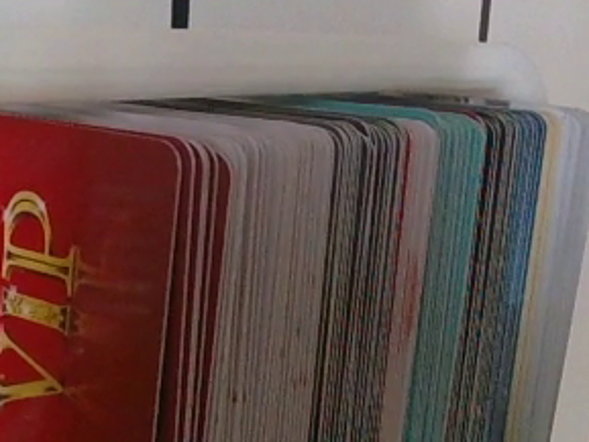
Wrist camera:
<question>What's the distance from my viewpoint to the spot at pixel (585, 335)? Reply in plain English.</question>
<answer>The spot at pixel (585, 335) lies at roughly 11.7 inches from the camera.</answer>
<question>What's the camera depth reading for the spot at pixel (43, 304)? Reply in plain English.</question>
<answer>In this image, the depth of the spot at pixel (43, 304) is roughly 3.6 inches.</answer>
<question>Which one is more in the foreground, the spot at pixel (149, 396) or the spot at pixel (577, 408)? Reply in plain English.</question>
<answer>Checking the spot at pixel (149, 396) against the spot at pixel (577, 408), the one with less depth is the spot at pixel (149, 396).</answer>
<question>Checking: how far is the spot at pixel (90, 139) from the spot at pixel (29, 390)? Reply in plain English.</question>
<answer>The actual distance between the spot at pixel (90, 139) and the spot at pixel (29, 390) is close to 1.2 inches.</answer>
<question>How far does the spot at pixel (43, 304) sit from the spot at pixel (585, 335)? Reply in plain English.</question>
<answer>The real-world distance between the spot at pixel (585, 335) and the spot at pixel (43, 304) is approximately 9.7 inches.</answer>
